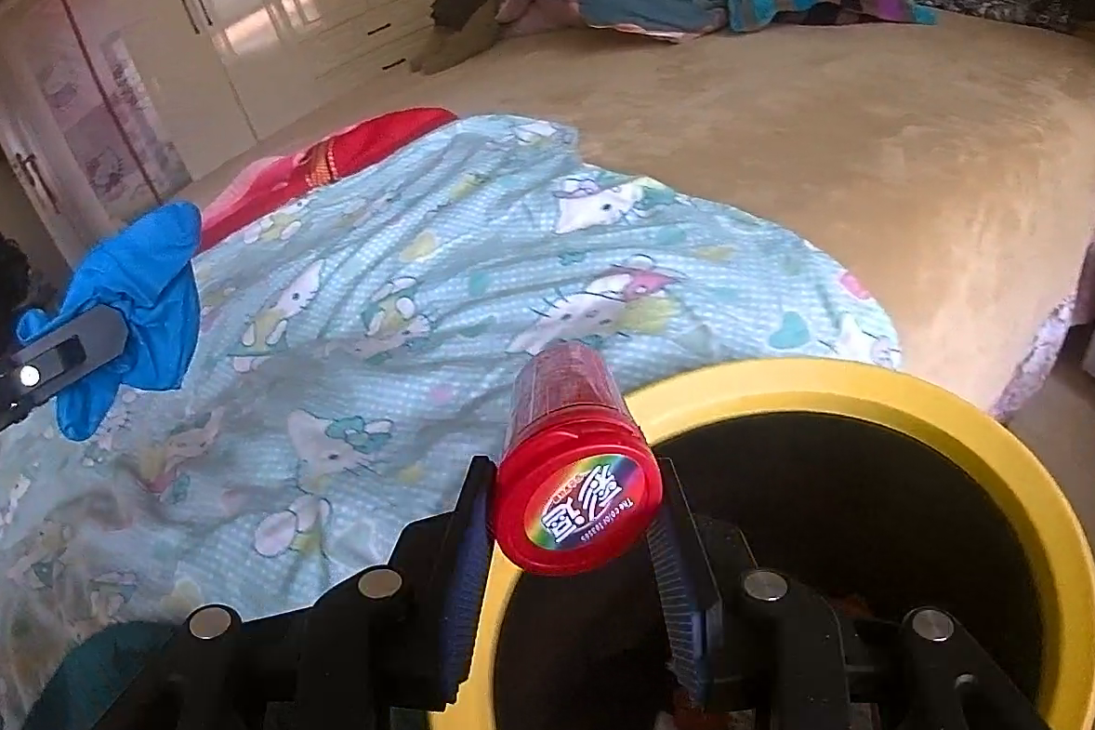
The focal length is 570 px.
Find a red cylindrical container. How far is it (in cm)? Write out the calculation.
Position in the image: (578, 486)
Endpoints: (493, 498), (635, 424)
Size in pixels = sqrt((635 - 493)^2 + (498 - 424)^2) = 160 px
Actual size: about 3.1 cm
Depth = focal length * actual size / size in pixels = 570 * 3.1 / 160 = 11.0 cm
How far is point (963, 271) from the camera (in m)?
0.386
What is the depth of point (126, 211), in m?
2.829
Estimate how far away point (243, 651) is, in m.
0.062
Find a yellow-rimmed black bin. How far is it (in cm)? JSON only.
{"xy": [863, 482], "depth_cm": 26.0}
